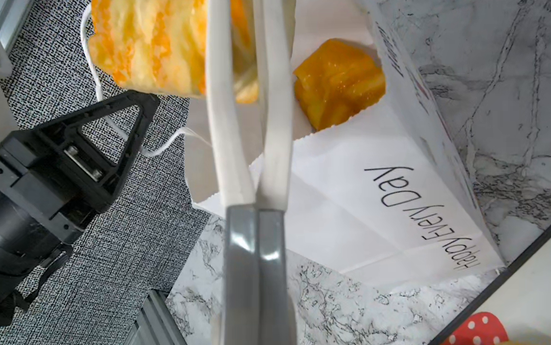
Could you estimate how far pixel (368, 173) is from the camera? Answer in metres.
Approximately 0.159 metres

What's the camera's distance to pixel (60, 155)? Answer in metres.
Approximately 0.201 metres

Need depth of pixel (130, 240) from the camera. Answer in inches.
Approximately 23.9 inches

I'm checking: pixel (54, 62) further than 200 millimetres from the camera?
Yes

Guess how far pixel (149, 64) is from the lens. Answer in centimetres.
Approximately 13.3 centimetres

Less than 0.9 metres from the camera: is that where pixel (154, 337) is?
Yes

